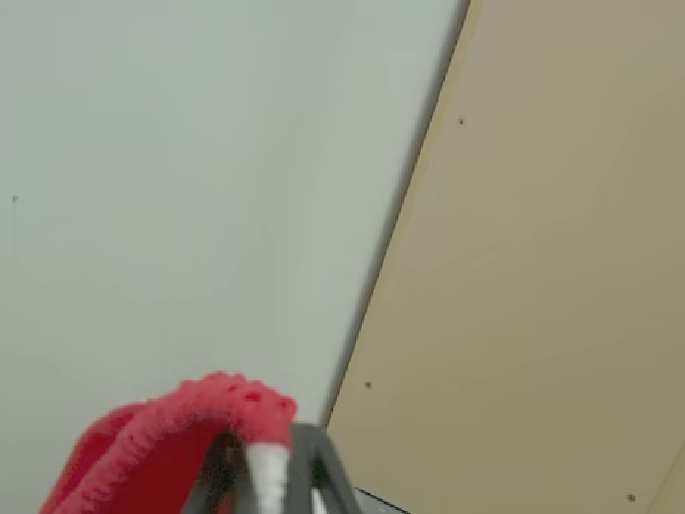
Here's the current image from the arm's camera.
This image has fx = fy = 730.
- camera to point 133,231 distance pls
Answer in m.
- Approx. 0.675 meters.
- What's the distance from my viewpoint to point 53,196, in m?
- Approx. 0.567 meters.
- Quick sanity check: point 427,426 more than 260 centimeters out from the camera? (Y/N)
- N.
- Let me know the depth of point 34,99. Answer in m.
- Approx. 0.525 meters.
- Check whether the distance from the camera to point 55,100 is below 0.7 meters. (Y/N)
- Y.
